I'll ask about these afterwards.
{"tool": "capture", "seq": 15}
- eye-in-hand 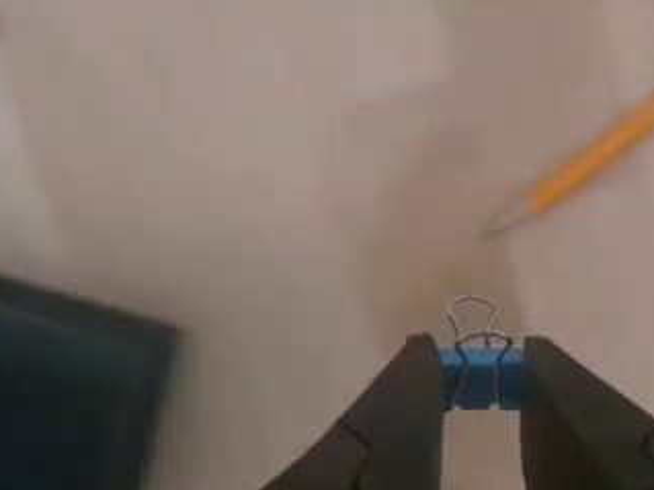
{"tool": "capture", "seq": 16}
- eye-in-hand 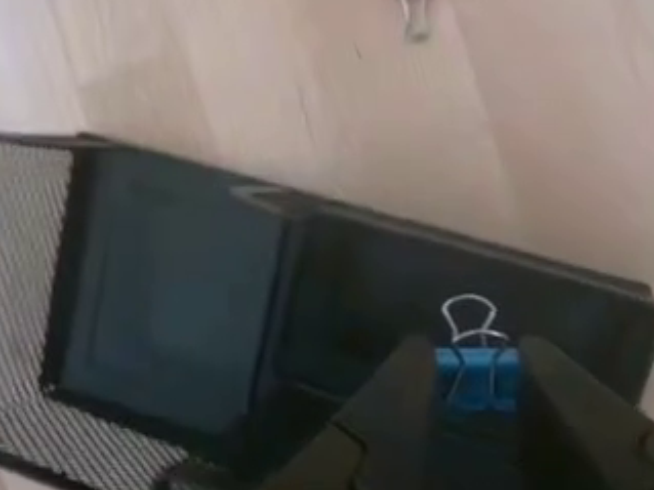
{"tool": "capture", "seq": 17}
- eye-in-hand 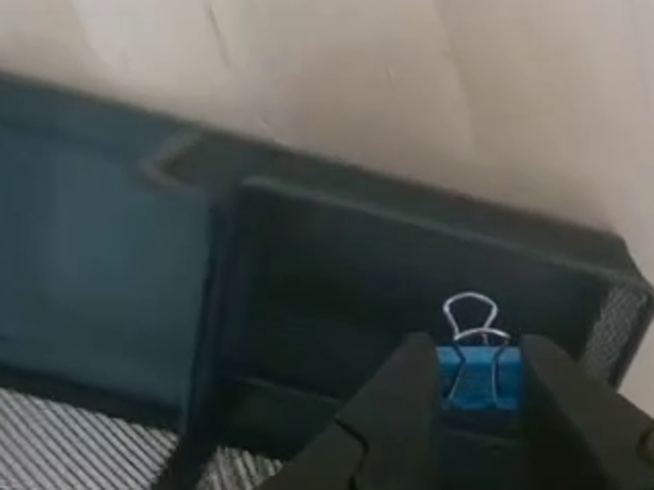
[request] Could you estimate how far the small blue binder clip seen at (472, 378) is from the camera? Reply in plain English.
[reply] The camera is 97 millimeters from the small blue binder clip seen at (472, 378).
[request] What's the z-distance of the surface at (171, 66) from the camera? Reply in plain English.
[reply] Looks like 189 millimeters.
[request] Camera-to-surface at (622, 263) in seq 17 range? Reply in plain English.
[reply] 167 millimeters, roughly.
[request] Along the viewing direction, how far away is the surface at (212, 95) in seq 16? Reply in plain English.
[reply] Somewhere near 241 millimeters.
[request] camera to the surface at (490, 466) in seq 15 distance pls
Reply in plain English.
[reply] Roughly 213 millimeters from the viewpoint.
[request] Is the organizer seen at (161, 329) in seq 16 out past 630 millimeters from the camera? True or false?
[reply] False.
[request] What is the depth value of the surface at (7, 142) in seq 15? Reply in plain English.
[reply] Depth: 229 millimeters.
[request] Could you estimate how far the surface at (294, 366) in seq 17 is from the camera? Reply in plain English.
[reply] Somewhere near 184 millimeters.
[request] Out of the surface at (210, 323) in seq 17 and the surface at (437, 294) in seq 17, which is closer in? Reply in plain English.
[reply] That would be the surface at (210, 323) in seq 17.
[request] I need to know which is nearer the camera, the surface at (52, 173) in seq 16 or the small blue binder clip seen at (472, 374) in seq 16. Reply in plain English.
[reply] Closer: the small blue binder clip seen at (472, 374) in seq 16
